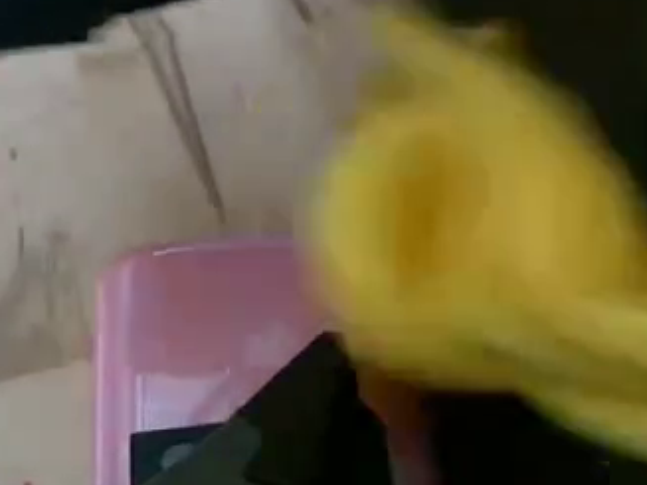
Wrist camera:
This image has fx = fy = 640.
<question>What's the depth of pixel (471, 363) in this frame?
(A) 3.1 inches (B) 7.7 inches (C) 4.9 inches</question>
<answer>A</answer>
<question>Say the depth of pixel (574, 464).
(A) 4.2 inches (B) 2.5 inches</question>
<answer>B</answer>
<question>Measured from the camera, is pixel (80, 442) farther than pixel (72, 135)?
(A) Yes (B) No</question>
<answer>B</answer>
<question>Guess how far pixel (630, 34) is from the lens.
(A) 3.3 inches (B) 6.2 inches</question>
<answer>A</answer>
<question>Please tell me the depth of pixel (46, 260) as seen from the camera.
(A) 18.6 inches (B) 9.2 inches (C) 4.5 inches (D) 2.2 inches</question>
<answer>C</answer>
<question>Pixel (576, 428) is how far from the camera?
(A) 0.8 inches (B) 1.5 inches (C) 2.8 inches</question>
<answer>C</answer>
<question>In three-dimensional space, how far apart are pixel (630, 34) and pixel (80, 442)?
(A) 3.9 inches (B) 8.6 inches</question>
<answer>A</answer>
